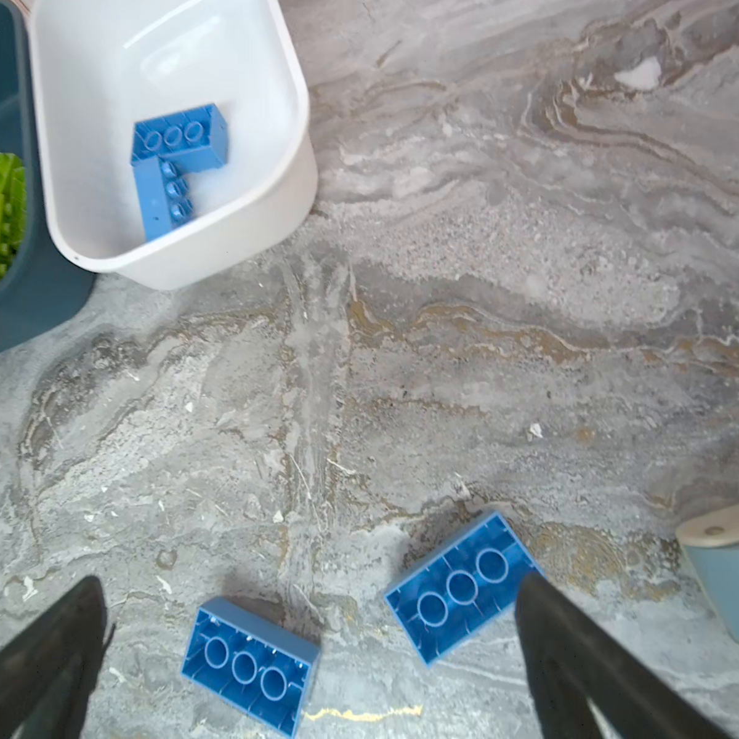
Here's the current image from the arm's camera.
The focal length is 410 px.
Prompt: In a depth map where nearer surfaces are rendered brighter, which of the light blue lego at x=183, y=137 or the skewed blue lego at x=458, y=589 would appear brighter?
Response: The skewed blue lego.

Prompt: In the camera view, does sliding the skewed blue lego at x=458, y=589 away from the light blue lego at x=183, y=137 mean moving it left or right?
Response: Right.

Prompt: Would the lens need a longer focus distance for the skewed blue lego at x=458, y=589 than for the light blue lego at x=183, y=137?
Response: No.

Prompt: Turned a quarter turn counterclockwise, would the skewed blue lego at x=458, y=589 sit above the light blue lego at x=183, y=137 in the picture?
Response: Yes.

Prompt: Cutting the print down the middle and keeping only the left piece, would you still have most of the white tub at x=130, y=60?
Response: Yes.

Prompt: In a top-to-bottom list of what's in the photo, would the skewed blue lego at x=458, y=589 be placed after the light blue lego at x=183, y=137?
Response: Yes.

